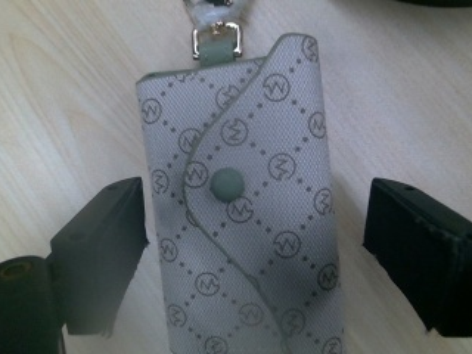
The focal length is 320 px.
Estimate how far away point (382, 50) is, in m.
0.12
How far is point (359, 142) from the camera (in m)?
0.12
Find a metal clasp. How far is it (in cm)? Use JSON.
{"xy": [219, 25], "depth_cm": 11.5}
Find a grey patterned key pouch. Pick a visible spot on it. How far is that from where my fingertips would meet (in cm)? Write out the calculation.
Where the fingertips would meet: pixel (252, 195), depth ~ 11.2 cm
Grey patterned key pouch: pixel (235, 130), depth ~ 9.9 cm
Forward = object depth - fingertip depth = 9.9 - 11.2 = -1.3 cm
Right of the fingertips ~ -0.6 cm
Down from the fingertips ~ -2.1 cm
Distance = sqrt(forward**2 + right**2 + down**2) = sqrt((-1.3)**2 + (-0.6)**2 + (-2.1)**2) = 2.5 cm
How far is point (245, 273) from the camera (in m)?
0.10
